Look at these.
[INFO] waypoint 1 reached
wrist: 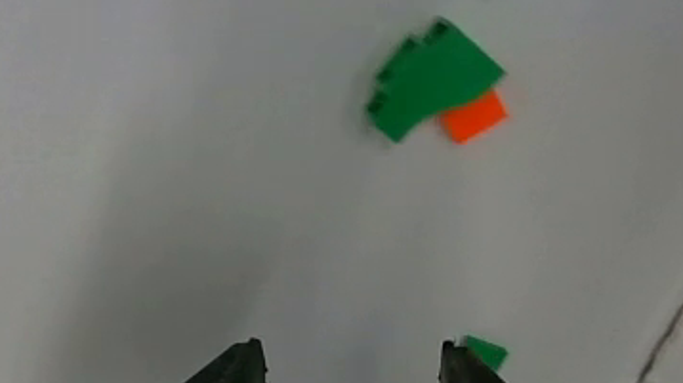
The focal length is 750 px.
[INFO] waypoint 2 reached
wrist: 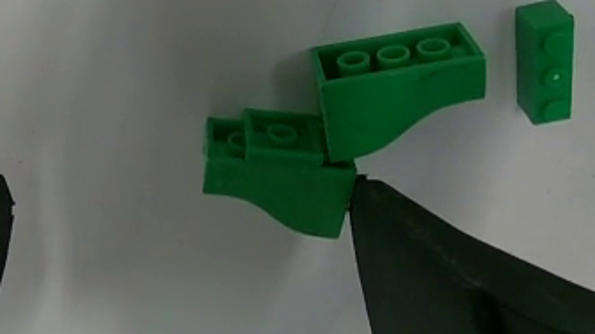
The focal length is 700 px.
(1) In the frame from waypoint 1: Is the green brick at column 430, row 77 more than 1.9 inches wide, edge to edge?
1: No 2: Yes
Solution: 1
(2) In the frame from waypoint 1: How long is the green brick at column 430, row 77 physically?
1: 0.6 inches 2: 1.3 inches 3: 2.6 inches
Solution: 2
